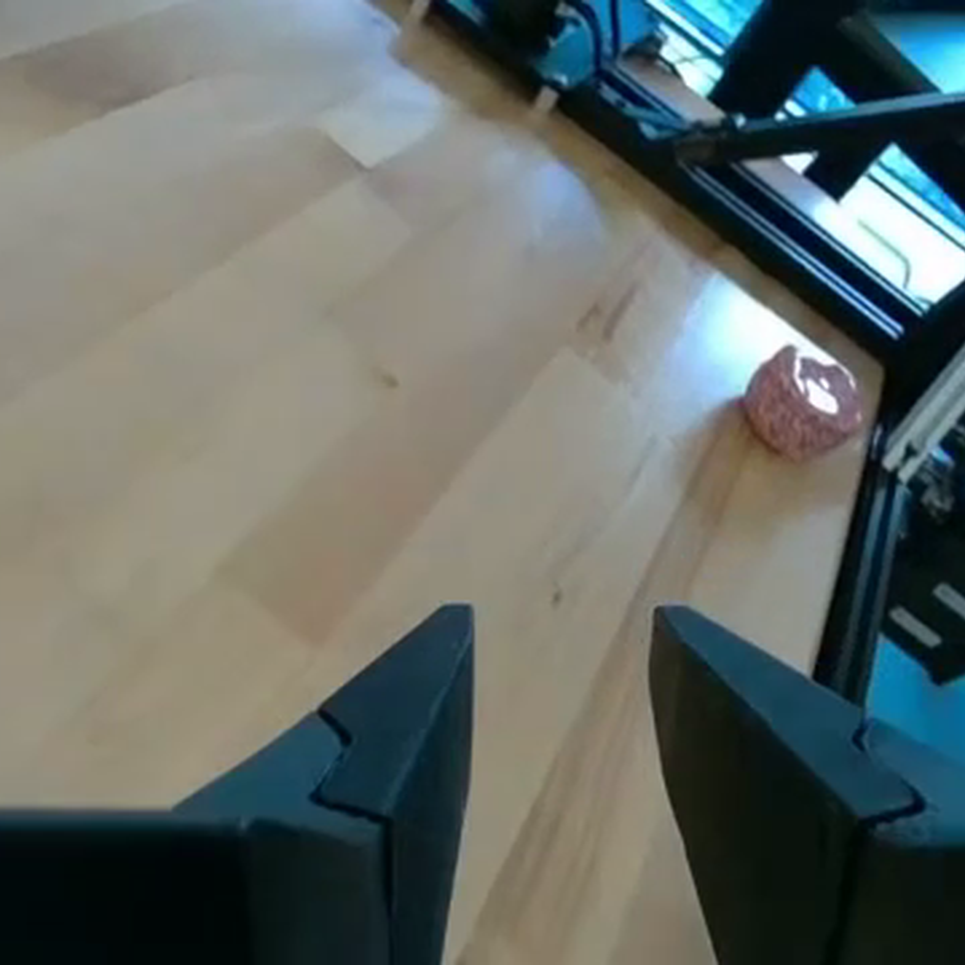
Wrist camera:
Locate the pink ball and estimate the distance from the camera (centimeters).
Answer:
<805, 403>, 47.2 centimeters
